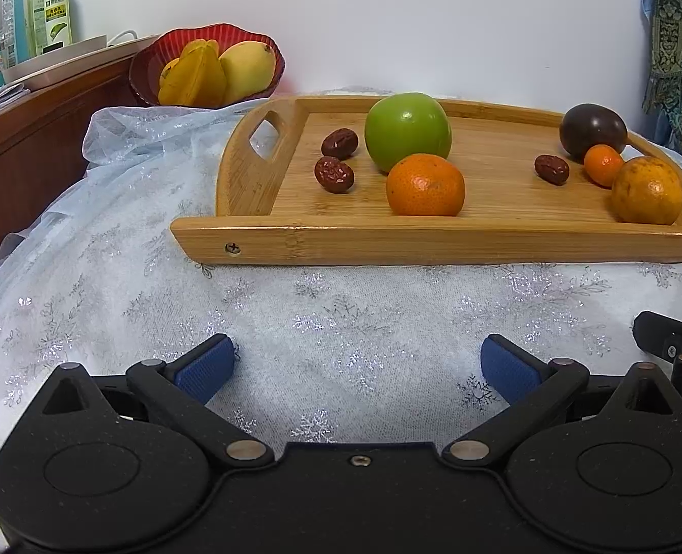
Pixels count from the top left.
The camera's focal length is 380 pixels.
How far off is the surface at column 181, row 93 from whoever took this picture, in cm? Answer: 38.5 cm
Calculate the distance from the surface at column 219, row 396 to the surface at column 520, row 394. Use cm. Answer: 11.0 cm
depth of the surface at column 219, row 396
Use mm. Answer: 141 mm
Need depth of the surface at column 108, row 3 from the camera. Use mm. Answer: 467 mm
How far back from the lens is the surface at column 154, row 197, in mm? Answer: 264 mm
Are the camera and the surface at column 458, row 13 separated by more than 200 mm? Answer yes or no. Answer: yes
